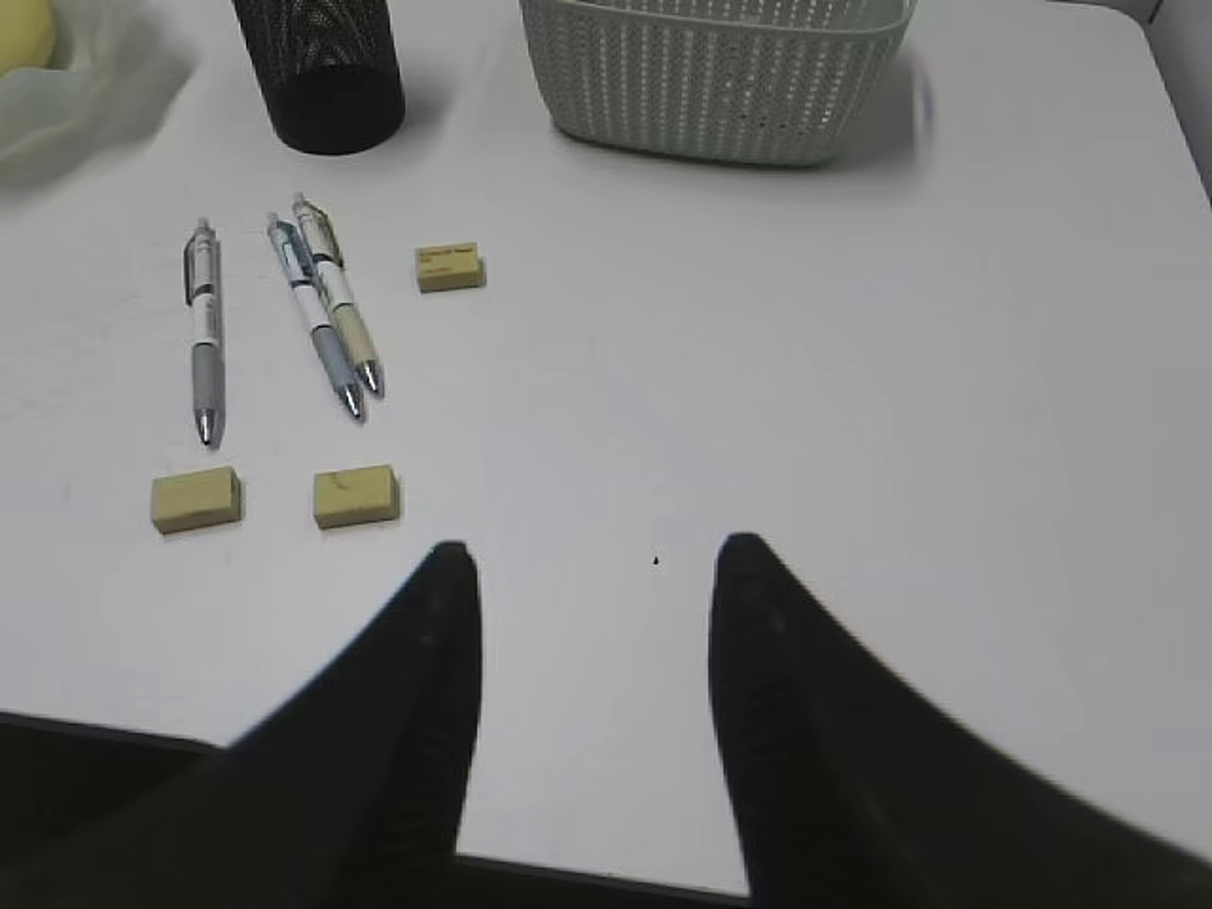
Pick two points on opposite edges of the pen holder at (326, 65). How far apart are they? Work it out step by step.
Real size ≈ 7.3 cm
Edge pixels: (259, 82), (397, 58)
Size in pixels = sqrt((397 - 259)^2 + (82 - 58)^2) = 140 px
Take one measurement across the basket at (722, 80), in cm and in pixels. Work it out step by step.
Real size ≈ 17.4 cm
Edge pixels: (538, 82), (875, 82)
Size in pixels = 875 - 538 = 337 px
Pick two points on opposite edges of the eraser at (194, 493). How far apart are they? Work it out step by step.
Real size ≈ 2.2 cm
Edge pixels: (191, 474), (201, 528)
Size in pixels = sqrt((201 - 191)^2 + (528 - 474)^2) = 55 px
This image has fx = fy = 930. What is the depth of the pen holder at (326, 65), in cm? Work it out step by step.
Distance from the camera = focal length * real size / size in pixels = 930 * 7.3 / 140 = 48.5 cm
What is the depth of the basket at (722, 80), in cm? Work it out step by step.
Distance from the camera = focal length * real size / size in pixels = 930 * 17.4 / 337 = 48.0 cm
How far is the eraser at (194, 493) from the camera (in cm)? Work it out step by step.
Distance from the camera = focal length * real size / size in pixels = 930 * 2.2 / 55 = 37.2 cm
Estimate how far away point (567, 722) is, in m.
0.331
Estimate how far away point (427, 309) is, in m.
0.446
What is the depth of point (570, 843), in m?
0.309
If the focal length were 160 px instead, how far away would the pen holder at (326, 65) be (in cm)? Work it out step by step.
Distance from the camera = focal length * real size / size in pixels = 160 * 7.3 / 140 = 8.3 cm
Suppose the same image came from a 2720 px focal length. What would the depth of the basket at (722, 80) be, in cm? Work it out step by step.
Distance from the camera = focal length * real size / size in pixels = 2720 * 17.4 / 337 = 140.4 cm
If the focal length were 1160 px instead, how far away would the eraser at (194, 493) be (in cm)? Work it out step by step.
Distance from the camera = focal length * real size / size in pixels = 1160 * 2.2 / 55 = 46.4 cm
